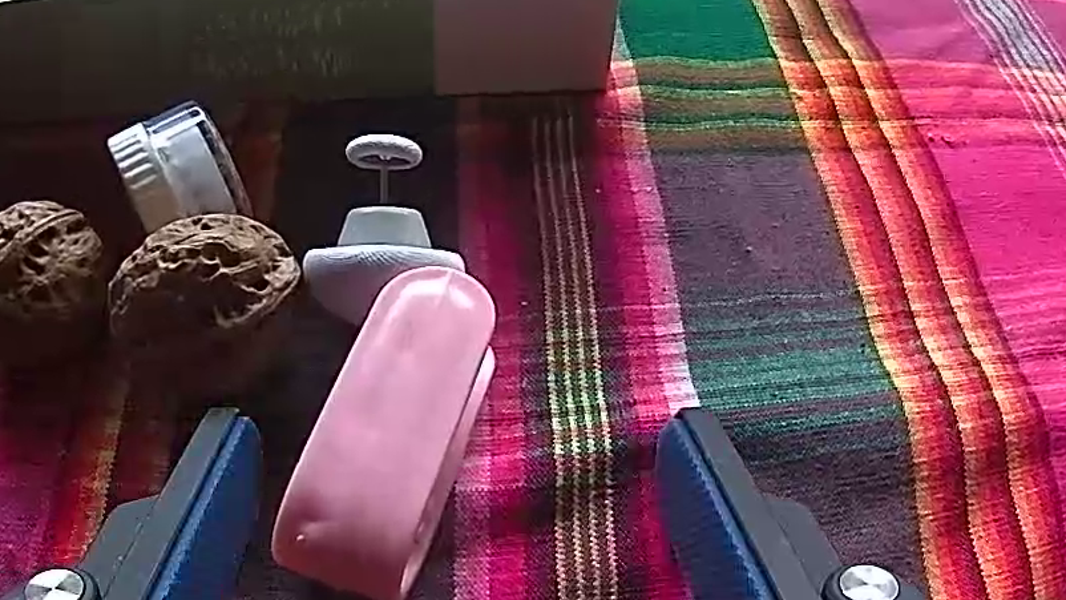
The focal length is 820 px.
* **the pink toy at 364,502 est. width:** 2.0 centimeters.
